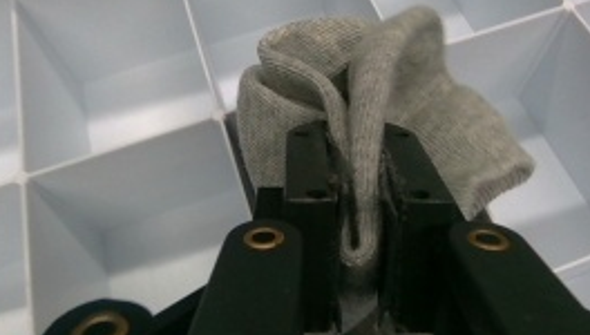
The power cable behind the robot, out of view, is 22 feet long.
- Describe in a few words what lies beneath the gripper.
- A white tray divided into compartments
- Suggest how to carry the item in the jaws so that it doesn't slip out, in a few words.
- Keep a firm pinch on the folds
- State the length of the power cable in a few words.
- 22 feet
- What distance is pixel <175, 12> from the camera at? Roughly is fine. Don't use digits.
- two hundred fifty-two millimetres
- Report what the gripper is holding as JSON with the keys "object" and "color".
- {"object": "knitted fabric item", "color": "gray"}
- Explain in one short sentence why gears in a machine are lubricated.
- Lubrication reduces friction and wear between the gear teeth.
